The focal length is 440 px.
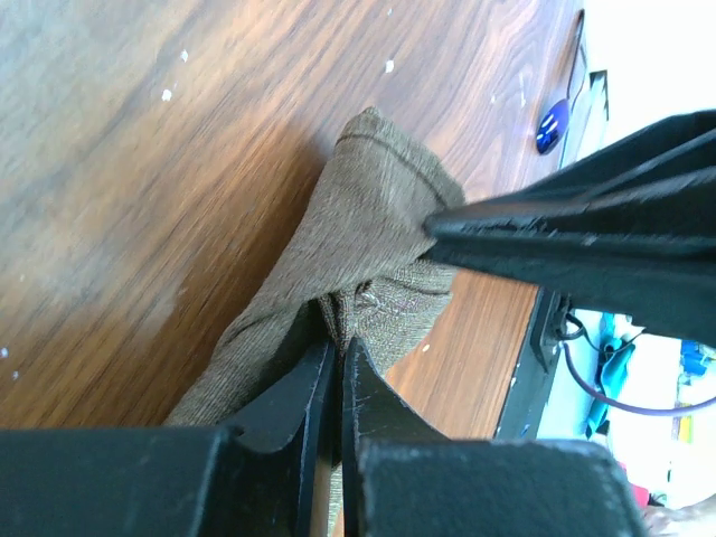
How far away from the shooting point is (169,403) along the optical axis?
11.7cm

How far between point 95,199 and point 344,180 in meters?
0.07

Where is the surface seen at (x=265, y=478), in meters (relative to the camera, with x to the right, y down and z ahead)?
(-0.010, 0.022, 0.046)

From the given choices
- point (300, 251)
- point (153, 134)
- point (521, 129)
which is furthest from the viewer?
point (521, 129)

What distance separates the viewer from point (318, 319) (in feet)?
0.46

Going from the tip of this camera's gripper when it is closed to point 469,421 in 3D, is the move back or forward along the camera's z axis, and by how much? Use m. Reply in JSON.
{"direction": "forward", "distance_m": 0.155}

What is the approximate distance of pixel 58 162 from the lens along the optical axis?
91mm

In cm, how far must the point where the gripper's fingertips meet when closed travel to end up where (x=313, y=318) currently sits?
1.7

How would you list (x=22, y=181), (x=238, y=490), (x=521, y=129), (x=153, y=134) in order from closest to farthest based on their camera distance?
1. (x=238, y=490)
2. (x=22, y=181)
3. (x=153, y=134)
4. (x=521, y=129)

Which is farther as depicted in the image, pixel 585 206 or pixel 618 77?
pixel 618 77

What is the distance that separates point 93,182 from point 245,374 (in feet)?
0.20

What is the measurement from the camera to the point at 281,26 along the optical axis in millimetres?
135

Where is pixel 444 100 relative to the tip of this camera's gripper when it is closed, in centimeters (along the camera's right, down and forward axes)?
(5.0, -11.4, 7.8)

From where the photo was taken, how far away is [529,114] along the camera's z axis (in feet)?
1.13

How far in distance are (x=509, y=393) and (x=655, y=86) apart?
453 mm

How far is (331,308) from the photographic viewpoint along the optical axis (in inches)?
5.19

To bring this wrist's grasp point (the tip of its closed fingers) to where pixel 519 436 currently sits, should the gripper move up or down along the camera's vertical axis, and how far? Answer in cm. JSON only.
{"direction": "down", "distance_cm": 12.6}

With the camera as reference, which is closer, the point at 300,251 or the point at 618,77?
the point at 300,251

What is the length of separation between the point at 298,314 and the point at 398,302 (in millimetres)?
36

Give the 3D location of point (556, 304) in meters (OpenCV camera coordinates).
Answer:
(0.191, 0.033, 0.434)

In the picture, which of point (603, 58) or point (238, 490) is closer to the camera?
point (238, 490)

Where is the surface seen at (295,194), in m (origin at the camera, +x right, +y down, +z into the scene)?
(-0.023, -0.026, 0.147)

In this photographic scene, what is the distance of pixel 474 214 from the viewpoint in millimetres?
111

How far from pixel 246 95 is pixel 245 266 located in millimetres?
51

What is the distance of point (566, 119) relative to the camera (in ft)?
1.25

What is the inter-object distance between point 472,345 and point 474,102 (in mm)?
154

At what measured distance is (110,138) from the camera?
0.323 ft
